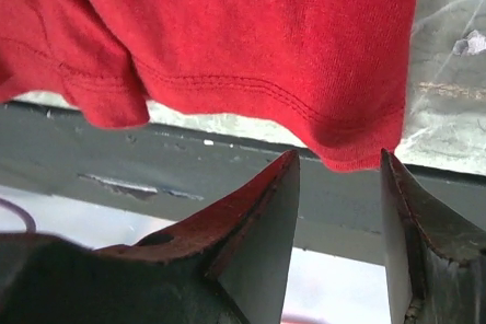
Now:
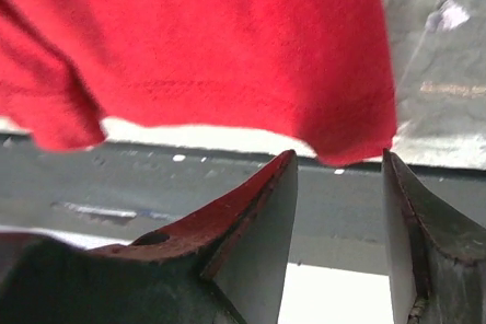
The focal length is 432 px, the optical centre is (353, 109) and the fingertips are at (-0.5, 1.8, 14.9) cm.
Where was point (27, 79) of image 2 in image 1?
[88, 63]
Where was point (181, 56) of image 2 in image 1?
[230, 56]
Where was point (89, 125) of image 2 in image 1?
[136, 107]
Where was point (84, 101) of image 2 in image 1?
[136, 86]
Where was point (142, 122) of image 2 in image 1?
[183, 108]
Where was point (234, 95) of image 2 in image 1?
[270, 93]
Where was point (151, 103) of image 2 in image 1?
[194, 93]
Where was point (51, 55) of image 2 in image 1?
[115, 44]
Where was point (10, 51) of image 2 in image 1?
[79, 39]
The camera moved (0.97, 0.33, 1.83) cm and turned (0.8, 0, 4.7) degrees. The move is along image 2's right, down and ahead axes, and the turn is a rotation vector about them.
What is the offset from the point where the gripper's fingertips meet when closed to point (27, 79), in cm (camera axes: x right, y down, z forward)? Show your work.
Match in image 1: (88, 63)
Lens distortion: small
Without the rotation = (88, 63) rotated by (-0.8, 0, -4.7) degrees = (86, 91)
Parallax in x = 86 - 27 = 59 px
Pixels from centre = 86 - 353 = -267 px
Depth = (focal length * move right - pixels from centre * move ahead) / parallax = (432 * 0.97 - (-267) * 1.83) / 59 = (419.04 - (-488.61)) / 59 = 907.65 / 59 = 15.4 cm
Right of the camera ~ -11.8 cm
Down from the camera ~ -1.1 cm
From the fingertips = (right, down, depth) - fingertips = (-11.8, -1.1, 15.4) - (-0.5, 1.8, 14.9) = (-11.3, -2.9, 0.5) cm
Would the fingertips close on that exact spot? no
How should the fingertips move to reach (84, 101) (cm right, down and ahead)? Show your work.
Match in image 1: (136, 86)
Lens distortion: small
Without the rotation = (136, 86) rotated by (-0.8, 0, -4.7) degrees = (135, 110)
Parallax in x = 135 - 84 = 51 px
Pixels from centre = 135 - 353 = -218 px
Depth = (focal length * move right - pixels from centre * move ahead) / parallax = (432 * 0.97 - (-218) * 1.83) / 51 = (419.04 - (-398.94)) / 51 = 817.98 / 51 = 16.0 cm
Right of the camera = (x - centre x) * depth / focal length = (84 - 353) * 16.0 / 432 = -10.0 cm
Down from the camera = (y - centre y) * depth / focal length = (101 - 109) * 16.0 / 432 = -0.3 cm
From the fingertips = (right, down, depth) - fingertips = (-10.0, -0.3, 16.0) - (-0.5, 1.8, 14.9) = (-9.5, -2.1, 1.1) cm
Would the fingertips close on that exact spot? no
